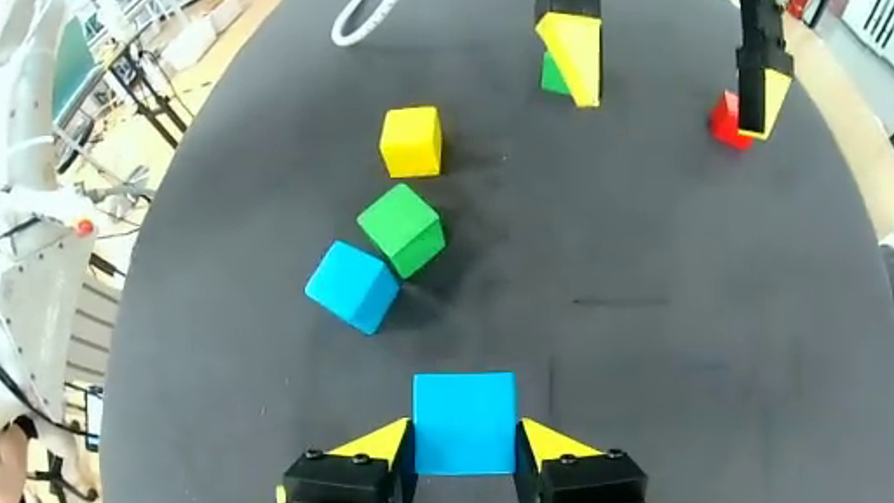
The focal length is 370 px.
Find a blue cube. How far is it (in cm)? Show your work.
Position in the image: (352, 284)
Edges: (337, 314), (373, 256)
Span in the image = √((373 − 337)² + (314 − 256)²) = 68 px
Physical span ≈ 3.0 cm
Distance from the camera = focal length × physical span / span in the image = 370 × 3.0 / 68 = 16.3 cm
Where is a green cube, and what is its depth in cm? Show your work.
Position in the image: (399, 223)
Edges: (380, 249), (431, 208)
Span in the image = √((431 − 380)² + (249 − 208)²) = 65 px
Physical span ≈ 3.1 cm
Distance from the camera = focal length × physical span / span in the image = 370 × 3.1 / 65 = 17.6 cm
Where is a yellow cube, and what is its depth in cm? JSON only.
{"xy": [410, 141], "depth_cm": 18.5}
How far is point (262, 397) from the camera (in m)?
0.169
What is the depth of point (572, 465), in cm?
7.0
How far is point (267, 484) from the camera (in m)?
0.152
